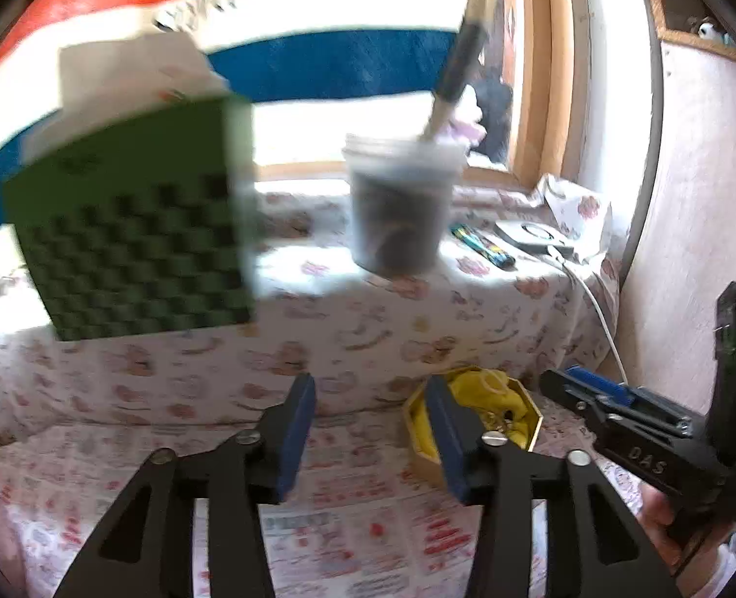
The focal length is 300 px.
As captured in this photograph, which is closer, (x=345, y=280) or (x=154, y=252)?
(x=154, y=252)

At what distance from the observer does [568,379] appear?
0.504 ft

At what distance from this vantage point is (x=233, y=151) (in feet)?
0.40

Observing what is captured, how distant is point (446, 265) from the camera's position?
0.25 metres

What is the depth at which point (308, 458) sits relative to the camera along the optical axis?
24.1 centimetres

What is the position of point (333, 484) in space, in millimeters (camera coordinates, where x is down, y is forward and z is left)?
(158, 221, 30)

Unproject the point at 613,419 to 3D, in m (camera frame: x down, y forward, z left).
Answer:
(0.060, 0.104, -0.124)

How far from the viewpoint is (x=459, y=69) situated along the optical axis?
0.489 ft

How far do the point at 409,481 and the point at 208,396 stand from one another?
19.4cm

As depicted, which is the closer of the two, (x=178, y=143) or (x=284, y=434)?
(x=284, y=434)

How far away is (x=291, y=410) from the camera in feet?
0.29

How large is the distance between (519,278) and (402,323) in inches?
4.55

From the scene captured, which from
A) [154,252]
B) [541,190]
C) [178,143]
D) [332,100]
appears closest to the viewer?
[178,143]

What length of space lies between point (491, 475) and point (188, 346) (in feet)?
0.71

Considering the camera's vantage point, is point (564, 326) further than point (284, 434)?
Yes

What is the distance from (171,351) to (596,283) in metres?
0.43

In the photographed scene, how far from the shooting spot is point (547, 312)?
11.08 inches

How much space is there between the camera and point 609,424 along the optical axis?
0.338ft

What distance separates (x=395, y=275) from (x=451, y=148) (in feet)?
0.35

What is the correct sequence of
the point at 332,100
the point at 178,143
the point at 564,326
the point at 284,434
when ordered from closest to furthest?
the point at 284,434
the point at 178,143
the point at 332,100
the point at 564,326

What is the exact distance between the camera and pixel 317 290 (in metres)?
0.21

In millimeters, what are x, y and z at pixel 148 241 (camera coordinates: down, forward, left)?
(-31, 127, 117)

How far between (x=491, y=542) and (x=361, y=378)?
0.723ft
